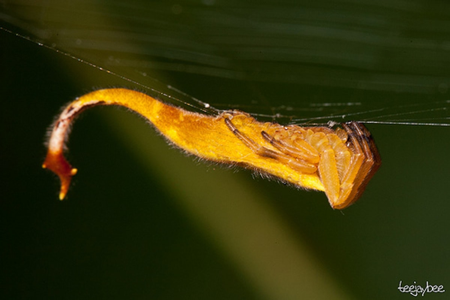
Is distance camera to the spider seen at (x=242, y=145) smaller than 5 centimeters? Return a boolean. True
Give me the depth of point (x=161, y=173). Answer in centimeters. Leave out the unit. 5.5
Now find how far point (x=135, y=33) is from the spider seen at (x=242, y=145). Answer in centimeters. Leave out the unit. 1.5
Give the depth of point (x=399, y=5) relative to the camera. Answer in centimeters. Leave out the unit. 4.7
Can you tell how far point (x=135, y=33) is from the camera? Answer in centimeters. Leave out the unit. 4.6
From the camera, how far is point (x=274, y=40)? Answer in centimeters. Leave out the unit. 4.7
